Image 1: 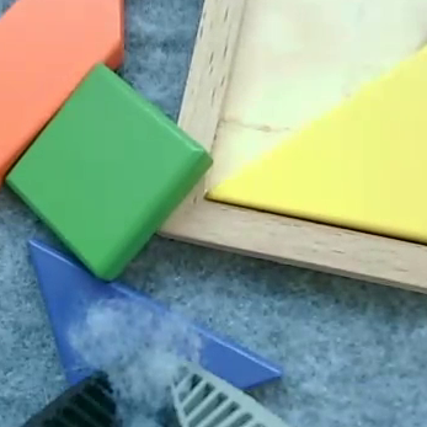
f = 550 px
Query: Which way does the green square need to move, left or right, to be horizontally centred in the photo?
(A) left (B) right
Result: B
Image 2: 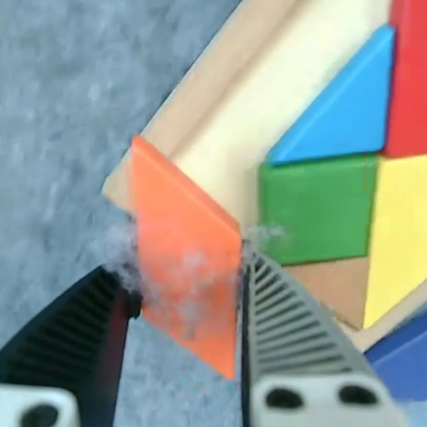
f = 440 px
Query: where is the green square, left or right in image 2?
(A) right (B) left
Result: A
